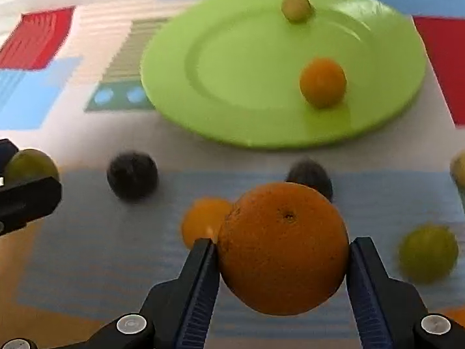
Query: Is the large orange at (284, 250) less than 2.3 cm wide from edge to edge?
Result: No.
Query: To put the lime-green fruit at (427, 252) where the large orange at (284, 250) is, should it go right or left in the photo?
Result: left
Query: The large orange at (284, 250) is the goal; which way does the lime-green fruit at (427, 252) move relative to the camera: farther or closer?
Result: closer
